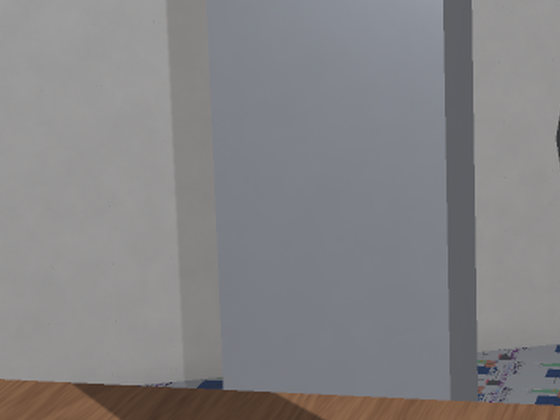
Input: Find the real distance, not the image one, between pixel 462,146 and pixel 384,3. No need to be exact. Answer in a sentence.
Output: Pixel 384,3 lies at a distance from pixel 462,146 of about 0.3 m.
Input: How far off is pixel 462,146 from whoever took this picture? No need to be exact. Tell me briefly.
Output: The z-distance from the camera to pixel 462,146 is 2.3 m.
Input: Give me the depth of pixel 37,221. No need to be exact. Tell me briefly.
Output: Looking through the camera, pixel 37,221 is about 2.9 m away.
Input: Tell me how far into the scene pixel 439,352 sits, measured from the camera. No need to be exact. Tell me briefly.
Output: The z-distance from the camera to pixel 439,352 is 2.3 m.
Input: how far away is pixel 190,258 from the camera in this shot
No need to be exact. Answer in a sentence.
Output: Seen from the camera, pixel 190,258 lies at a depth of 3.0 m.
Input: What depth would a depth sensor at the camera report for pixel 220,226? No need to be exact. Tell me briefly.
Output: The depth of pixel 220,226 is 2.3 m.
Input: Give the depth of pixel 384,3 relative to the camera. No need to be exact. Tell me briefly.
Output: The picture puts pixel 384,3 at a depth of 2.2 m.
